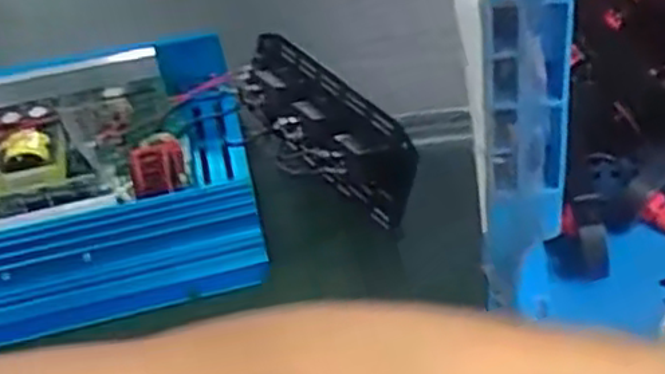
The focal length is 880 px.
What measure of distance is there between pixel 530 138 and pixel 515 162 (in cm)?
1.5

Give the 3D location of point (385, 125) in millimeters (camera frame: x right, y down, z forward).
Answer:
(36, -41, 582)

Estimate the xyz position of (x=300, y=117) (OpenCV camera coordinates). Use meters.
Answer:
(-0.021, -0.049, 0.616)

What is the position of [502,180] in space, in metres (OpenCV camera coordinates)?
(0.075, -0.003, 0.385)

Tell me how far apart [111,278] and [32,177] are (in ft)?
0.311

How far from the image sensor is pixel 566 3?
325mm

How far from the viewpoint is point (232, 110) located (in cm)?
64.4

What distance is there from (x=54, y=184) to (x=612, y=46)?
0.385 m

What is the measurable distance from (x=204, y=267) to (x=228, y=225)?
36 millimetres

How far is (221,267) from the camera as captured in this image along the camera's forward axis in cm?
59.3

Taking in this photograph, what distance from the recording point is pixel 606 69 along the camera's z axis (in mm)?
579

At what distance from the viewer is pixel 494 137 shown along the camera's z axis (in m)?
0.367

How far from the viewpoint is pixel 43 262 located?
0.557 metres

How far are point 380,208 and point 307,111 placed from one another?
8.4cm

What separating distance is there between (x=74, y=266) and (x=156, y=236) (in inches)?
2.03

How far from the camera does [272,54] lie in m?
0.679

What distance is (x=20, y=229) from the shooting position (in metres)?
0.547

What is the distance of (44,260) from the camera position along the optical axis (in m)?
0.556
